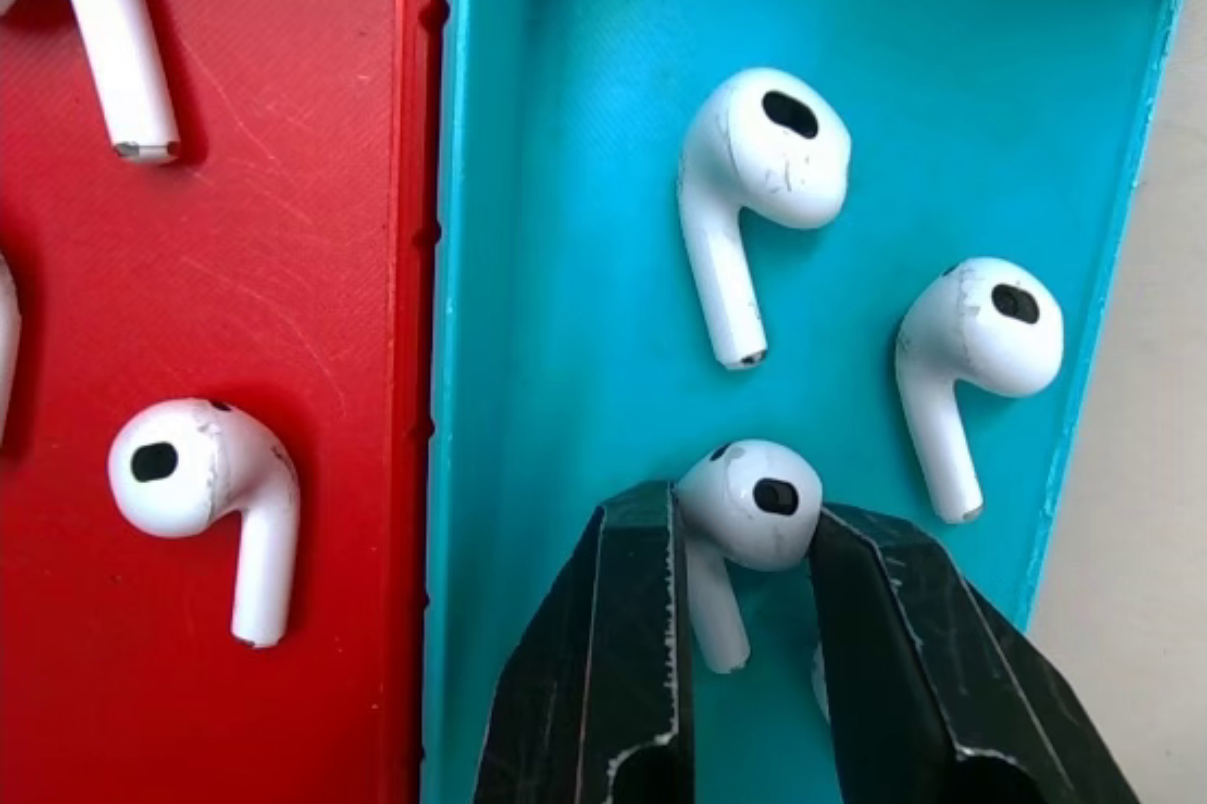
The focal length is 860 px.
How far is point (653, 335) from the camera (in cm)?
9.7
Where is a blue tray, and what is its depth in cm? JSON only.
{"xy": [988, 74], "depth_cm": 9.4}
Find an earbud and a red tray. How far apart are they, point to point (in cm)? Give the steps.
Earbud: pixel (190, 461), depth: about 8.9 cm
Red tray: pixel (209, 796), depth: about 10.8 cm
Gap in the image plane: about 4.3 cm
Depth gap = 10.8 - 8.9 = 1.9 cm
Distance = sqrt(gap in the image plane^2 + depth gap^2) = sqrt(4.3^2 + 1.9^2) = 4.7 cm
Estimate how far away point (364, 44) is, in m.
0.089
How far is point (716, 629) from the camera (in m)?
0.104
